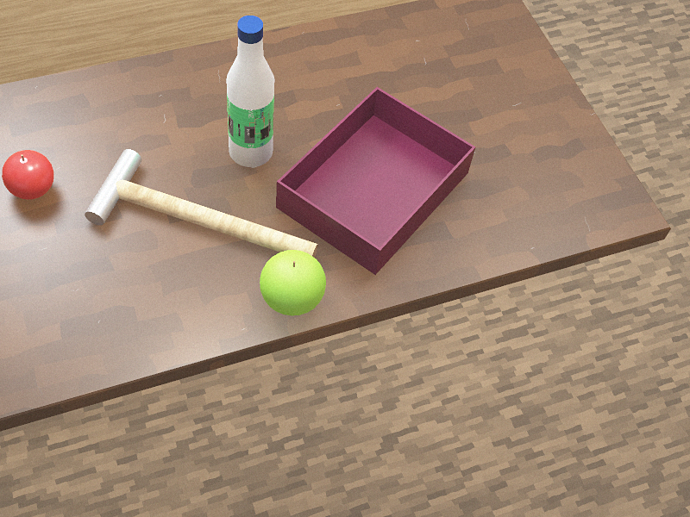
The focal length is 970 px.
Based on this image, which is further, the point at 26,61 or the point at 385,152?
the point at 26,61

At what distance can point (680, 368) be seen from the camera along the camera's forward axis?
2.080 meters

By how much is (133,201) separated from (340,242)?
0.895 ft

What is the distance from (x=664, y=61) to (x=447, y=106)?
1408 mm

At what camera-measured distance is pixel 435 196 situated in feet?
4.146

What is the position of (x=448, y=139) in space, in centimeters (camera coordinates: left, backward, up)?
(-13.9, -131.5, 16.1)

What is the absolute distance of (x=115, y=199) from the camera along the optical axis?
49.24 inches

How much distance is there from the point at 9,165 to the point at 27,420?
0.325 m

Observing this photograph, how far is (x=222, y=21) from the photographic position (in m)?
1.825

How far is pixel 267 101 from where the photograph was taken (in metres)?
1.224

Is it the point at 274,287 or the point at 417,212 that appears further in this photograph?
the point at 417,212

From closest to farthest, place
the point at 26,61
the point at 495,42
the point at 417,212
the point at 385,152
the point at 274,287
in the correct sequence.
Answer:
1. the point at 274,287
2. the point at 417,212
3. the point at 385,152
4. the point at 495,42
5. the point at 26,61

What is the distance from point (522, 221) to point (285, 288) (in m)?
0.358

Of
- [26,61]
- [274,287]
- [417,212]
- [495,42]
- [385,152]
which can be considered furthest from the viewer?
[26,61]

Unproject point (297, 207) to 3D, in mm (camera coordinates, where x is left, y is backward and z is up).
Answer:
(60, -1248, 66)

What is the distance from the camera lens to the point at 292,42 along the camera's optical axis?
145.4cm

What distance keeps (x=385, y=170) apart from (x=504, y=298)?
88.9 centimetres

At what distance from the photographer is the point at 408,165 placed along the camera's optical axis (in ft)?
4.389

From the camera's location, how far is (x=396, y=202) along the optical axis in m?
1.302

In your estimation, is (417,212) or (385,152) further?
(385,152)

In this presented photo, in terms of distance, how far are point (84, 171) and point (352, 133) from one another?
14.43 inches

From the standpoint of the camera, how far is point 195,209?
124.2 centimetres

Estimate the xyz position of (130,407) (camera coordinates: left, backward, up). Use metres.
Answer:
(0.425, -1.933, -0.297)
